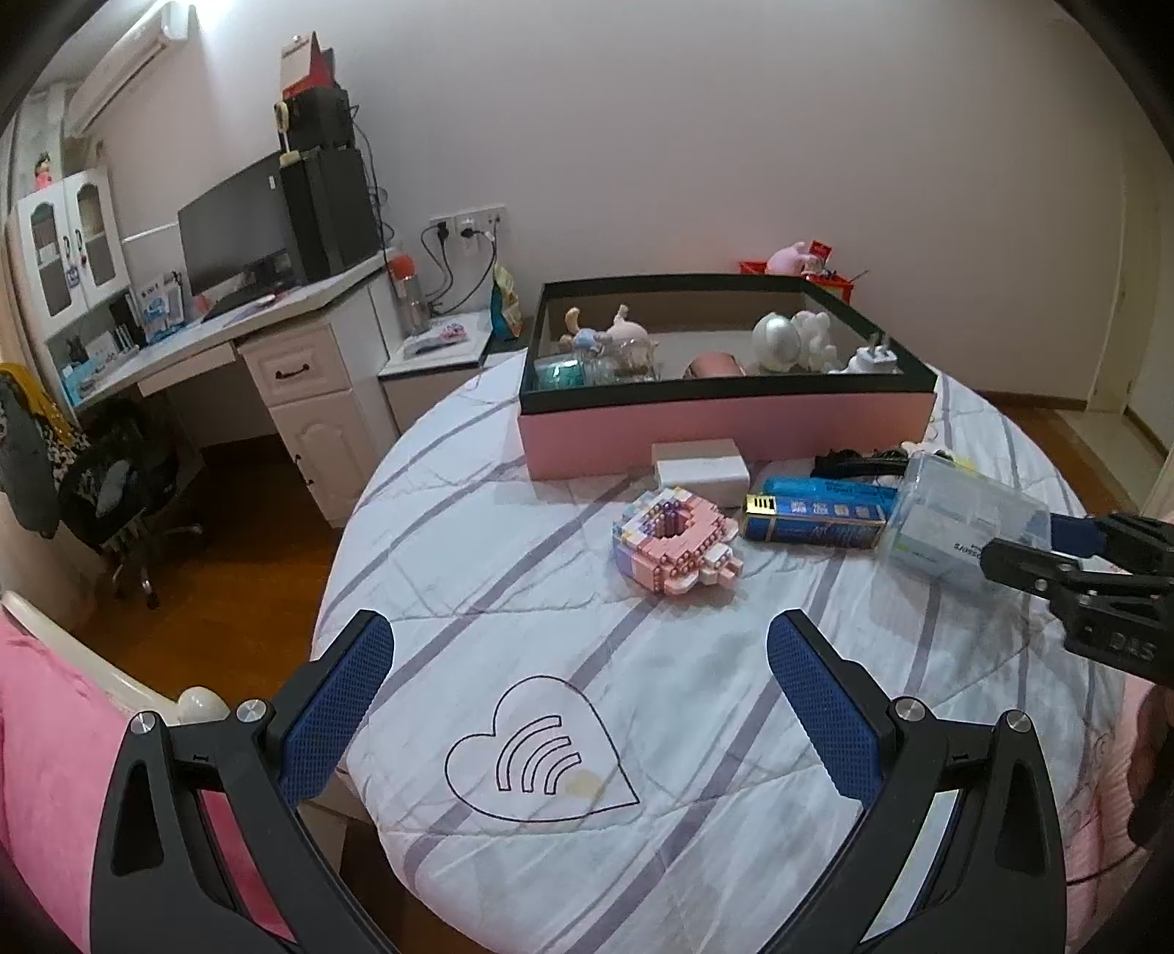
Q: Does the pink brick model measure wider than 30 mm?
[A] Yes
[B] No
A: A
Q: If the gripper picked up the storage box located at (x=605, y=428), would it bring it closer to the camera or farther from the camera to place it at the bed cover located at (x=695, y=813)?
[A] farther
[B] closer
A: B
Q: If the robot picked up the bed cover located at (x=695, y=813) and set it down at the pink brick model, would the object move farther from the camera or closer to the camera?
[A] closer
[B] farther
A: B
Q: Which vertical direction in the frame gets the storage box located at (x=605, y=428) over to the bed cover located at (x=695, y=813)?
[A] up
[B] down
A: B
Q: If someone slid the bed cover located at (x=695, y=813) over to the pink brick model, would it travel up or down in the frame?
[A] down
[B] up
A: B
